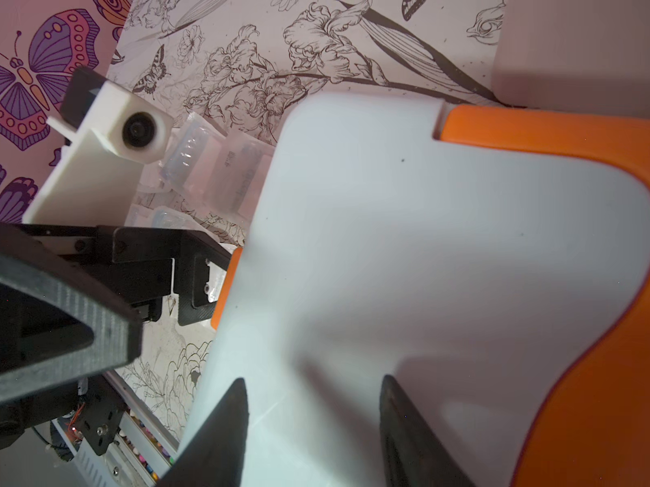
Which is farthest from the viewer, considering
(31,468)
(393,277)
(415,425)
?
(31,468)

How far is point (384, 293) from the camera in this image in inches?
4.08

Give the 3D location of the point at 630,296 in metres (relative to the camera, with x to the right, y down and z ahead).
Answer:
(0.083, 0.013, 0.079)

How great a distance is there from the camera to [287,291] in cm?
11.9

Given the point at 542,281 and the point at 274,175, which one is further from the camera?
the point at 274,175

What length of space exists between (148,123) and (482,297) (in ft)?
0.596

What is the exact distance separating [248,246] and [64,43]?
0.652m

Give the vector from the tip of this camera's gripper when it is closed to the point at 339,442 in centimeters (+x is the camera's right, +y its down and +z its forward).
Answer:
(0.9, 2.0, 0.7)

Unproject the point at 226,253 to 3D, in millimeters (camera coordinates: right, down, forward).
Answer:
(-72, 7, 196)

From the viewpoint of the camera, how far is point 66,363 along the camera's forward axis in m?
0.090

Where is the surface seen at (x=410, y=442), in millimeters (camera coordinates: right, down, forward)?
(21, 46, 70)

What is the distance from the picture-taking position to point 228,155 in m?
0.342

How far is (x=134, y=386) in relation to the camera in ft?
1.173

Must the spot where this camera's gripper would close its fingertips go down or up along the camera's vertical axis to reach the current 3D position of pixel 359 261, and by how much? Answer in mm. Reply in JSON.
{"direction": "up", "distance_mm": 42}

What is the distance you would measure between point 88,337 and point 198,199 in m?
0.287

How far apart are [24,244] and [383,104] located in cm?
14.6

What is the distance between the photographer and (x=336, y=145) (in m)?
0.118

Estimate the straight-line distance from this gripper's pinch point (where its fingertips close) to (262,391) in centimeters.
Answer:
3.3

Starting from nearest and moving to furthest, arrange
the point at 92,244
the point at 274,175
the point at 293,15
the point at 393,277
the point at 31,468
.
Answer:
the point at 393,277, the point at 274,175, the point at 92,244, the point at 293,15, the point at 31,468

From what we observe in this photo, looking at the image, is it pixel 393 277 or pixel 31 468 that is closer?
pixel 393 277

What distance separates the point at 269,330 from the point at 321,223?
0.162 ft

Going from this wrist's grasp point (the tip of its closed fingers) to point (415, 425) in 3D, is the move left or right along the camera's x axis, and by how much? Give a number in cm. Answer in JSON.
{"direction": "right", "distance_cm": 2.8}

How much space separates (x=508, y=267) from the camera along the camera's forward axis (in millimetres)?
90

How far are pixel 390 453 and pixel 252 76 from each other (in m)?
0.389

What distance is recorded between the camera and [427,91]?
0.865 ft

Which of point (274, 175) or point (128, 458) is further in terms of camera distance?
point (128, 458)

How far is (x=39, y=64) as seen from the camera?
0.453m
